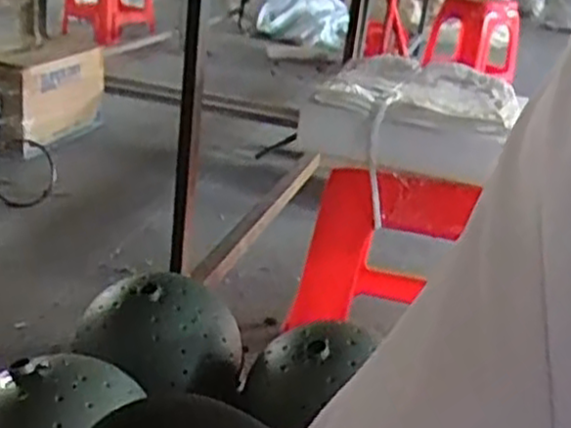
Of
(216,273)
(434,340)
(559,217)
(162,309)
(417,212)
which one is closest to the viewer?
(559,217)

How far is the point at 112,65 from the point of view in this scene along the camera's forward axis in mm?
2549

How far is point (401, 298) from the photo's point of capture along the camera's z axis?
1.457 metres

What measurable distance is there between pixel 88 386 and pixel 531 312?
21.57 inches

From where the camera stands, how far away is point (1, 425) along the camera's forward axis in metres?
0.695

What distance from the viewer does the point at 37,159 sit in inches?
93.06

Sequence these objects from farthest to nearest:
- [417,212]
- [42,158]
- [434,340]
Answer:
1. [42,158]
2. [417,212]
3. [434,340]

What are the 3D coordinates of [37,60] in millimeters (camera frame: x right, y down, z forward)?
(-692, -430, 2140)

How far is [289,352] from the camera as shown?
835 mm

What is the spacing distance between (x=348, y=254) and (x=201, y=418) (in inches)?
25.88

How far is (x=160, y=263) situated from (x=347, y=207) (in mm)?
981

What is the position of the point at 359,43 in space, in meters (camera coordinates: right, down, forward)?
(0.207, -0.479, 2.176)

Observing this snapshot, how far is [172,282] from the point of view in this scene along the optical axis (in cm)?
93.4

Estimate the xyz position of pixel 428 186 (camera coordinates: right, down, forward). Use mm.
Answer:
(186, -36, 1007)

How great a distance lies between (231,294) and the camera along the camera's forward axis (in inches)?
62.59

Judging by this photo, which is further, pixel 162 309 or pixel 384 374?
pixel 162 309

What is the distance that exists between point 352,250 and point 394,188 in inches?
5.20

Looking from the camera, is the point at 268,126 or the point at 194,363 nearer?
the point at 194,363

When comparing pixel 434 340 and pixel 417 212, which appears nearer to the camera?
pixel 434 340

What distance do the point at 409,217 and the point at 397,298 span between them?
460mm

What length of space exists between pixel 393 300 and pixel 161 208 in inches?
28.88

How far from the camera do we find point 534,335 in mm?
274

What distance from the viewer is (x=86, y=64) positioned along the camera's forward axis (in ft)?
7.767
